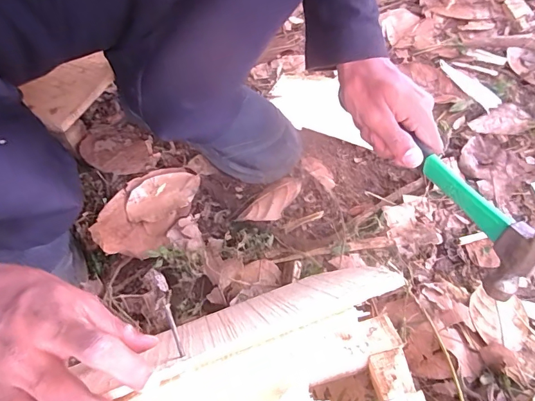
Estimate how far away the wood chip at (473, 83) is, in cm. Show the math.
Endpoints: (440, 60), (496, 107)
Real span ≈ 9.8 cm
Span in pixels = √((496 − 440)² + (107 − 60)²) = 73 px
Focal length ≈ 400 px
Distance from the camera = focal length × real span ÷ span in pixels = 400 × 9.8 ÷ 73 = 53.7 cm
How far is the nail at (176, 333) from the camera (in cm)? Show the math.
Endpoints: (166, 302), (182, 358)
Real span ≈ 3.8 cm
Span in pixels = √((182 − 166)² + (358 − 302)²) = 58 px
Distance from the camera = focal length × real span ÷ span in pixels = 400 × 3.8 ÷ 58 = 26.2 cm
